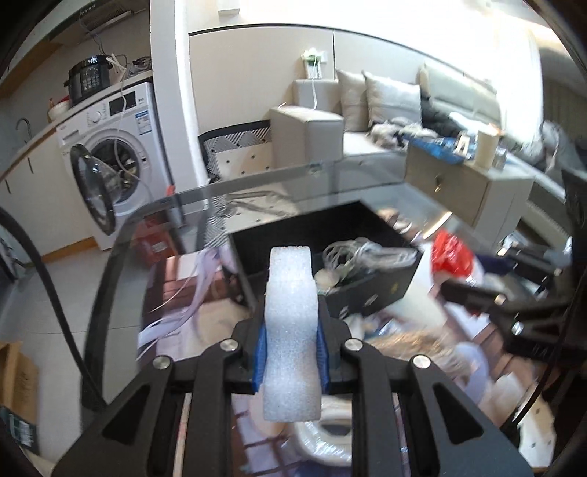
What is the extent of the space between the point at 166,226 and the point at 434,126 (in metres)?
1.805

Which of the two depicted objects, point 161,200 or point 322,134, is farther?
point 322,134

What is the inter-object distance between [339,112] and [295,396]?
170.4 cm

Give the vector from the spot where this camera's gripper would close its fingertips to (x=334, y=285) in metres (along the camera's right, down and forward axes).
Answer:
(0.052, 0.015, 0.134)

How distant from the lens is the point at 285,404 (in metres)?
0.074

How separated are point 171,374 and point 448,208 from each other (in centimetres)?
91.8

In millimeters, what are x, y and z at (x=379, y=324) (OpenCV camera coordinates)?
(96, 88, 223)

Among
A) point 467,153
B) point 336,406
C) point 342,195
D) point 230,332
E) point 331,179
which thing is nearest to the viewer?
point 336,406

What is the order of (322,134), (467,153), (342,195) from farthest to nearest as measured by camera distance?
1. (322,134)
2. (467,153)
3. (342,195)

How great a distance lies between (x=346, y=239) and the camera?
0.307 m

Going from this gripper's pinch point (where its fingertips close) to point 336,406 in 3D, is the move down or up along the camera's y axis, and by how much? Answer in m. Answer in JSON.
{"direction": "down", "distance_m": 0.097}

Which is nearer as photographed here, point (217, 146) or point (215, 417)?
point (215, 417)

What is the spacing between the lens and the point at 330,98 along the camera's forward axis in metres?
1.334

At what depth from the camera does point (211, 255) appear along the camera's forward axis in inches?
12.76

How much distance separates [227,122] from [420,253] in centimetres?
158.8

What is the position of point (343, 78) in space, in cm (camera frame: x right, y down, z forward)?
(34.6, -109.9, 117.1)

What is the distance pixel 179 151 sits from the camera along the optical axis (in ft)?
3.133

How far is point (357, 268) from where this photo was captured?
0.745 ft

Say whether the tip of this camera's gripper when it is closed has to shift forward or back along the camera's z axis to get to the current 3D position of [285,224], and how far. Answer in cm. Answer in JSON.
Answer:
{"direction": "forward", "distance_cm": 12.9}

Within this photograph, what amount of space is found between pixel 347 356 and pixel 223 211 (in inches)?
16.61

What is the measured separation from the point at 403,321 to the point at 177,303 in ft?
0.906

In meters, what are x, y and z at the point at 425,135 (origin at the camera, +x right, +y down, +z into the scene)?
(0.607, -0.493, 0.807)

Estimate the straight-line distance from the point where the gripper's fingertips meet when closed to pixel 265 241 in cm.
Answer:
14.0

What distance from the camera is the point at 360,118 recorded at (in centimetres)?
129.6

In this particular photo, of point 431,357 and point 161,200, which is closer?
point 431,357

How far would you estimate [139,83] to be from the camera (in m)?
0.664

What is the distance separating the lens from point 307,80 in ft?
4.057
